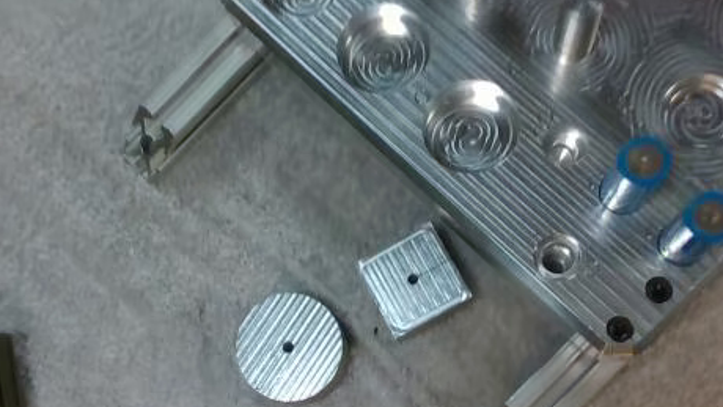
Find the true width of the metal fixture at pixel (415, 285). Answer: 3.8 centimeters
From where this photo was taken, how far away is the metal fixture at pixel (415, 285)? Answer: 42.6 centimeters
